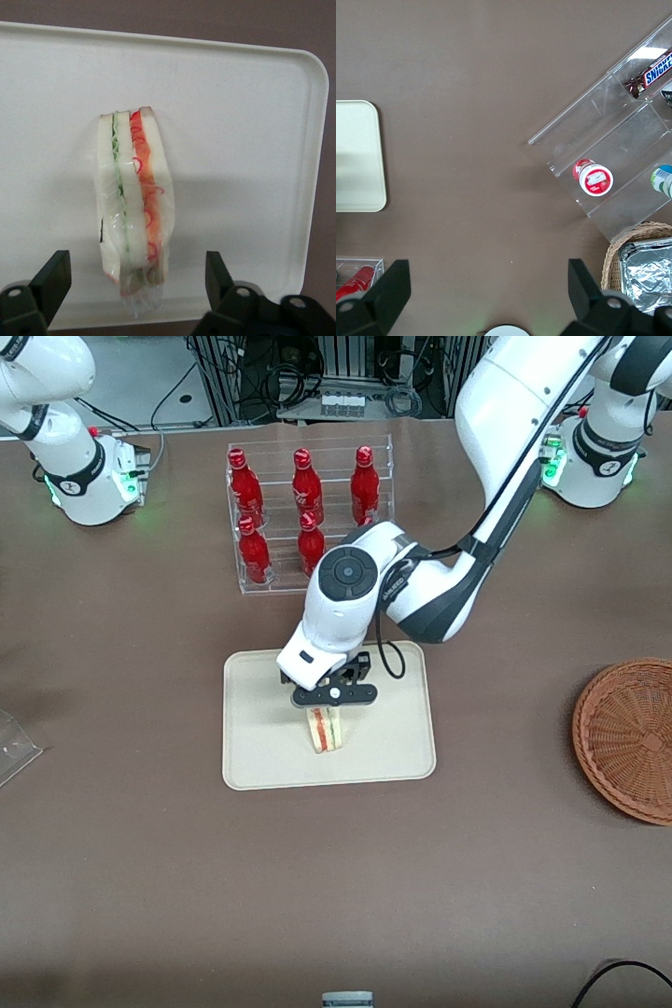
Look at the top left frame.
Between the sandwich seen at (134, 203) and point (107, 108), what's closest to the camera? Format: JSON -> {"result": "sandwich seen at (134, 203)"}
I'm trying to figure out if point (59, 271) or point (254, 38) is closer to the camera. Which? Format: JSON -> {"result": "point (59, 271)"}
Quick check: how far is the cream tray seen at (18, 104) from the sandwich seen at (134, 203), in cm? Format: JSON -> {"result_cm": 13.7}
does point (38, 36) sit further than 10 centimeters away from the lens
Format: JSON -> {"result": true}
